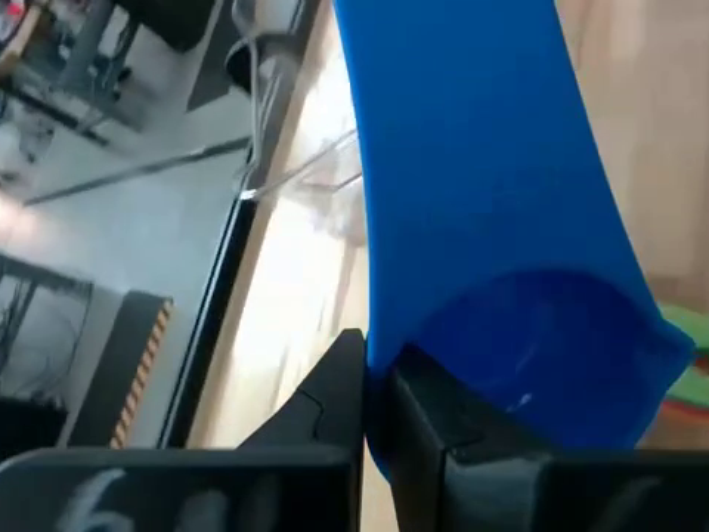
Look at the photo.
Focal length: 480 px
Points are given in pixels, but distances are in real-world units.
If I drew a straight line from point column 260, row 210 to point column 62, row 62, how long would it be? My estimate is 3.485 m.
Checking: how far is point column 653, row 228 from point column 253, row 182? They're about 0.341 m apart.
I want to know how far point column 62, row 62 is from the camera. It's about 3.103 m away.
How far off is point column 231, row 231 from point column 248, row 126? Estimated: 2.006 m.
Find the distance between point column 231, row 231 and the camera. About 0.459 m from the camera.
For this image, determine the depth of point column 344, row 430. 0.062 m from the camera.
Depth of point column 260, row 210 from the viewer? I'd estimate 0.470 m.
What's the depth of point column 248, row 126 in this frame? About 2.316 m from the camera.
